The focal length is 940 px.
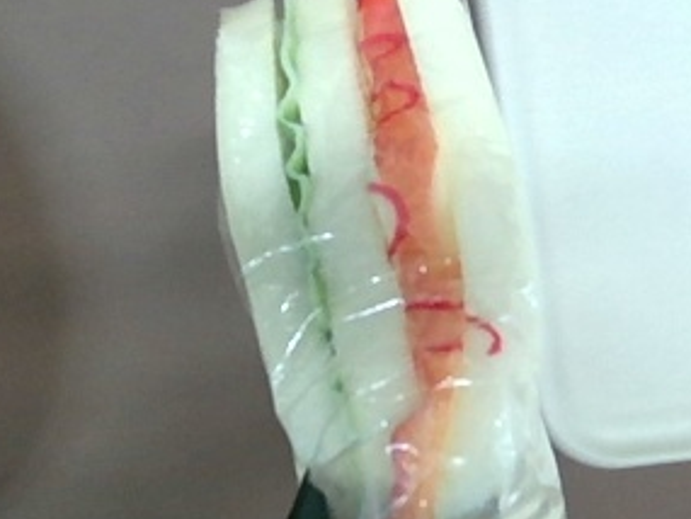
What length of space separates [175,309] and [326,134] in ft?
0.911

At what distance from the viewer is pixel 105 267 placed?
0.422 meters

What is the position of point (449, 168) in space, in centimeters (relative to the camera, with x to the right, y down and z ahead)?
(1.7, -1.5, 15.1)

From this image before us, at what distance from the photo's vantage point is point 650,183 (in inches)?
14.35

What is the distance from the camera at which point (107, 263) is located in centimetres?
42.2

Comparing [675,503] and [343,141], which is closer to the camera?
[343,141]

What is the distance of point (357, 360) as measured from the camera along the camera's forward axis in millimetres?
146

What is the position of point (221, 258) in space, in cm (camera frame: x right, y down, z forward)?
(-5.1, -0.1, 41.1)

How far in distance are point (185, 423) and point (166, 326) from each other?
0.045 m

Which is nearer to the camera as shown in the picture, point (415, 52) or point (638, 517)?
point (415, 52)

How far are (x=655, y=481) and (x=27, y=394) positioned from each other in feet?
0.910

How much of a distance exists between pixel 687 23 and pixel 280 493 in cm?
26.6

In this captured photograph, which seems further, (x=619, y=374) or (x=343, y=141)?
(x=619, y=374)

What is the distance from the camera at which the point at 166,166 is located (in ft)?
1.333

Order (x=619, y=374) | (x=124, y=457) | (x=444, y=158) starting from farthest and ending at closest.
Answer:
(x=124, y=457), (x=619, y=374), (x=444, y=158)

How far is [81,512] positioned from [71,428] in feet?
0.133

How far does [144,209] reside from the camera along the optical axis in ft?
1.354

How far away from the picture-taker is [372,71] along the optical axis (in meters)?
0.158

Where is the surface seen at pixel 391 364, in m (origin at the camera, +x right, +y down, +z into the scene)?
(0.007, 0.016, 0.145)

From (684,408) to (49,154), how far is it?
0.944ft

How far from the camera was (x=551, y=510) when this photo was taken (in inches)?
5.75

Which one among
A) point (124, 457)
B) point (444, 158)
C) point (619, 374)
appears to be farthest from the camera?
point (124, 457)

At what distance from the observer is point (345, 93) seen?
0.156 meters
